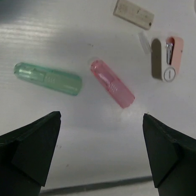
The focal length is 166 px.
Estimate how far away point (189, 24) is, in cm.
25.1
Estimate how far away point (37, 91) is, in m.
0.223
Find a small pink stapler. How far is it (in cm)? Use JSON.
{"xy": [168, 59], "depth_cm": 23.6}
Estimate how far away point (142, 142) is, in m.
0.299
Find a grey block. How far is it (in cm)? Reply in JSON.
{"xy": [133, 14], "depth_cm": 21.5}
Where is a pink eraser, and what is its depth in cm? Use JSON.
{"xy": [112, 83], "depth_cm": 23.8}
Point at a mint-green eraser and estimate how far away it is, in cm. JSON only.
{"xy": [48, 78], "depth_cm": 21.2}
